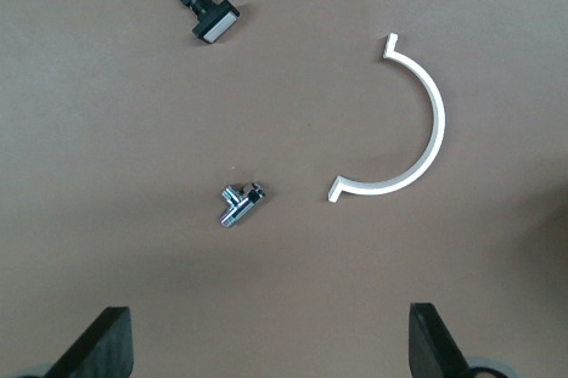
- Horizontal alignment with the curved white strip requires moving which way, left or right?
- Should be right.
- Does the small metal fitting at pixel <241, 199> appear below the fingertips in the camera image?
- No.
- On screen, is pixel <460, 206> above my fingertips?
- Yes.
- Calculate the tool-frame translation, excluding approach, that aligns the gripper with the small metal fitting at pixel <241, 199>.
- Go 59mm left and 39mm down.
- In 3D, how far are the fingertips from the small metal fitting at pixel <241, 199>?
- 366mm.
